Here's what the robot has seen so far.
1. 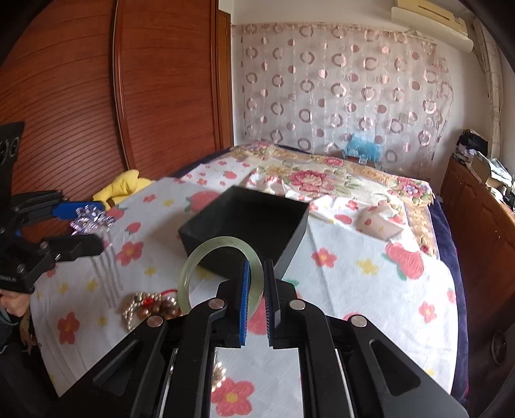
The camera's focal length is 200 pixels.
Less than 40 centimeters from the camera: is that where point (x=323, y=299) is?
yes

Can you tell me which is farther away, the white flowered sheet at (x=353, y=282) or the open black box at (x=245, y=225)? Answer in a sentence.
The open black box lies farther out.

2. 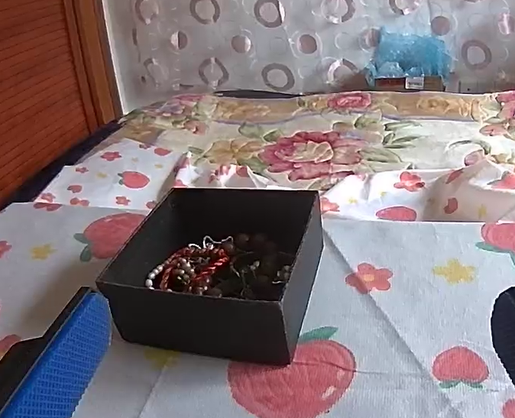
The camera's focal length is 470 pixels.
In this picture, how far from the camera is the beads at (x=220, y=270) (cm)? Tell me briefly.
Estimated at 34.2 centimeters.

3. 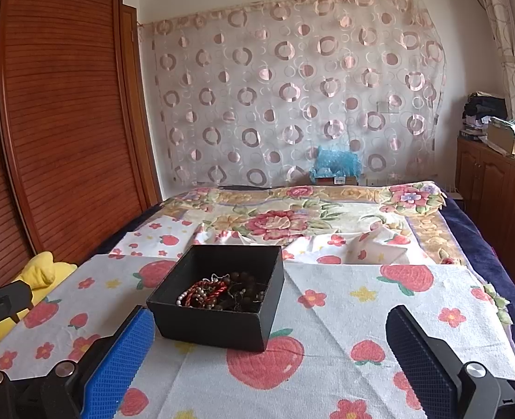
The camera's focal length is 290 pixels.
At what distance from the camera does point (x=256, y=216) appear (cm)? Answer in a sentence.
It's 130.7 centimeters away.

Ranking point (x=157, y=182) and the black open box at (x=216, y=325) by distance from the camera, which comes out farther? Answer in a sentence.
I think point (x=157, y=182).

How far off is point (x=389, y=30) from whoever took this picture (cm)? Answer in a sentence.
Its depth is about 159.7 centimeters.

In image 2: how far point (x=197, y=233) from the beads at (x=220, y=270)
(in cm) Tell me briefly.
Roughly 6.8 centimeters in a straight line.

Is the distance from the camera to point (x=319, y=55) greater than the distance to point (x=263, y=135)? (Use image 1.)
no

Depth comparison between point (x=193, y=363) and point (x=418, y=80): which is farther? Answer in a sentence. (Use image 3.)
It's point (x=418, y=80).

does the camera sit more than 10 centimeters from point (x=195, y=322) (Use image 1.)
no

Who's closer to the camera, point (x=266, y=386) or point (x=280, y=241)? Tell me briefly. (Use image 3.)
Point (x=266, y=386).

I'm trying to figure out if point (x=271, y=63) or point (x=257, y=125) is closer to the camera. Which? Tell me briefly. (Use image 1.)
Point (x=271, y=63).

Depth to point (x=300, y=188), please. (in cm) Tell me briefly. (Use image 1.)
99.2 centimeters.

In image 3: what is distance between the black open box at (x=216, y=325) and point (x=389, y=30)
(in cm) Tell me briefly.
About 216.8 centimeters.

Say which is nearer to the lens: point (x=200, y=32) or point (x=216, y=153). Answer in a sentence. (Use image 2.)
The nearer one is point (x=216, y=153).

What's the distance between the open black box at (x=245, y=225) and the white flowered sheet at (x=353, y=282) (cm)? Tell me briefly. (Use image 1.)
Approximately 18.4 centimeters.

